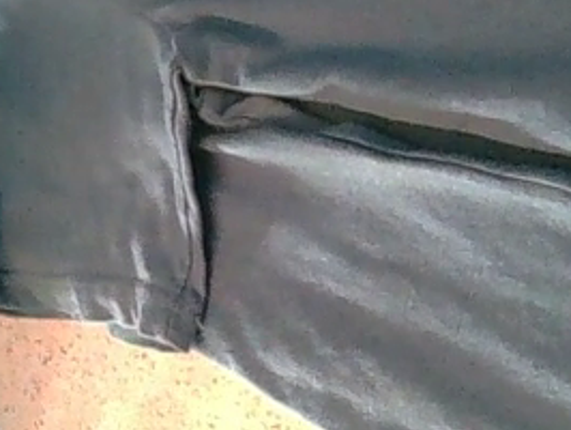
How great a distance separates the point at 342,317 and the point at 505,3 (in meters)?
0.112

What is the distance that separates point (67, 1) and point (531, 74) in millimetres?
223

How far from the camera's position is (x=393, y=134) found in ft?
0.835

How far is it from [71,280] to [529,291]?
0.770 feet

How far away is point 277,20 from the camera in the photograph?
11.11 inches

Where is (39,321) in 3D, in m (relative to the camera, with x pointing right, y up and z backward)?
(-0.126, -0.055, -0.425)

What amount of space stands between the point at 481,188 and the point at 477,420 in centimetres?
6.8

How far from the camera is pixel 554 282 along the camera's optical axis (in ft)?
0.736

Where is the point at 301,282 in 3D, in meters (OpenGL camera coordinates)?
(0.005, -0.023, -0.289)

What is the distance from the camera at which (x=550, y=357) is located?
228mm

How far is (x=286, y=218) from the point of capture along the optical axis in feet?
0.951

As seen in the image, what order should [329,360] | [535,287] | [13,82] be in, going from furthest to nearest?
[13,82], [329,360], [535,287]

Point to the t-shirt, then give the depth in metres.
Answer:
[522, 20], 0.222 metres

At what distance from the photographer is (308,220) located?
0.931 ft

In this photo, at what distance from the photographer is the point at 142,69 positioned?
337 millimetres

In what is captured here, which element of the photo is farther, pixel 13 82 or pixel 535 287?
pixel 13 82

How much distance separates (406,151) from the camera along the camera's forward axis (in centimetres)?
24.9
